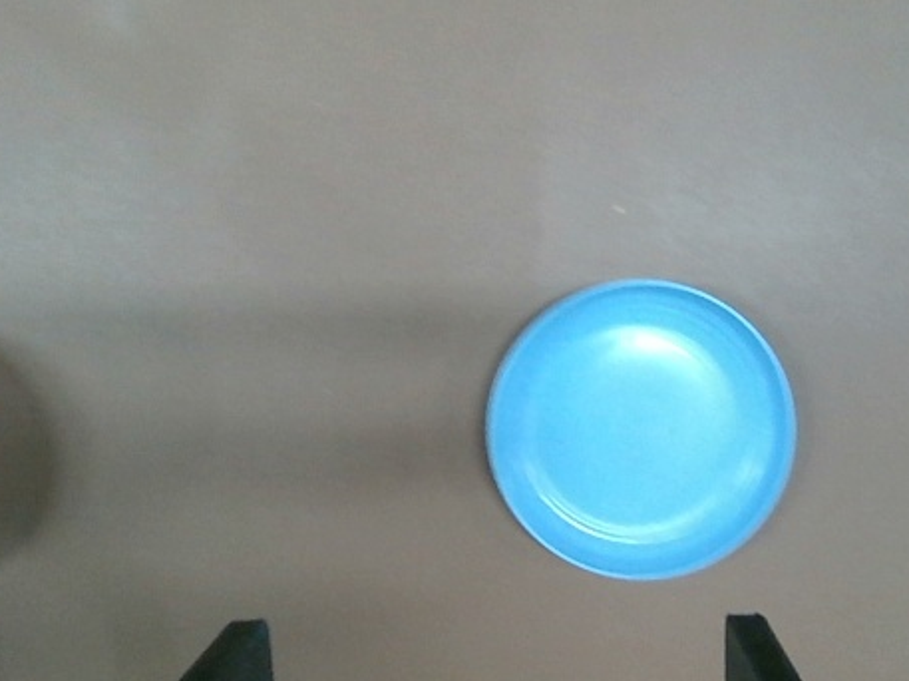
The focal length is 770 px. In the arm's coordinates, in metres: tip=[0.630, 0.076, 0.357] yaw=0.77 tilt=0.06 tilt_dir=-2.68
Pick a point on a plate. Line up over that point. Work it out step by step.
Plate: at (645, 417)
Spot straight below the gripper: (557, 387)
Error right in the image ≈ 0.058 m
Error up in the image ≈ -0.020 m
Image right, in the arm's axes = (cos(yaw), sin(yaw)) = (cos(0.77), sin(0.77)) = (0.718, 0.696)
Image up, in the arm's axes = (-sin(yaw), cos(yaw)) = (-0.696, 0.718)
Move = error right × image right + error up × image up = 0.058 × (0.718, 0.696) + (-0.020) × (-0.696, 0.718) = (0.056, 0.026) m
Target = tip + move = (0.630, 0.076) + (0.056, 0.026) = (0.686, 0.102) m
Distance to move = √(0.056² + 0.026²) = 0.062 m
Already lined up (within 0.02 m)? 0.062 ≥ 0.02, so no
